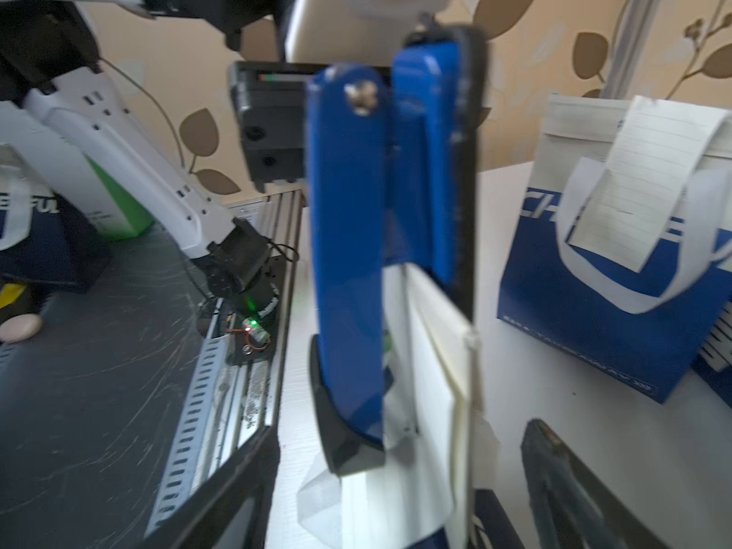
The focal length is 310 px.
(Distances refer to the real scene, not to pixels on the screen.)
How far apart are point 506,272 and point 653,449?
230mm

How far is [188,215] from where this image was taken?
40.0cm

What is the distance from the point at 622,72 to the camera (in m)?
0.587

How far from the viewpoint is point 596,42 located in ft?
1.877

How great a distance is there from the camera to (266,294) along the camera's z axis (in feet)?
1.673

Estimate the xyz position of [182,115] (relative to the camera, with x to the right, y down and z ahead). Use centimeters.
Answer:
(-36.7, -30.1, 65.4)

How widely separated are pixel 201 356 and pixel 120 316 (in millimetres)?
219

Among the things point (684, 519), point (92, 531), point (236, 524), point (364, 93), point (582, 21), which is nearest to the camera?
point (364, 93)

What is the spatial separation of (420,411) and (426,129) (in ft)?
0.252

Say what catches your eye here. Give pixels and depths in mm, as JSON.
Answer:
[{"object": "receipt", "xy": [650, 183], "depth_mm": 263}]

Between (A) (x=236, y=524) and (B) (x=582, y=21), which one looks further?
(B) (x=582, y=21)

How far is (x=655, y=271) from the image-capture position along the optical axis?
27.2 cm

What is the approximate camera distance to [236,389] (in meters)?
0.458

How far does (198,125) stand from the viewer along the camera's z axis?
668mm

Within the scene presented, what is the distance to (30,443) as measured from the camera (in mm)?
473

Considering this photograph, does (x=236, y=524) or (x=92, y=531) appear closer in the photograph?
(x=236, y=524)

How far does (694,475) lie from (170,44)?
92.7 cm

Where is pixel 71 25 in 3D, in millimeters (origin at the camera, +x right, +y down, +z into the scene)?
(-276, -219, 314)
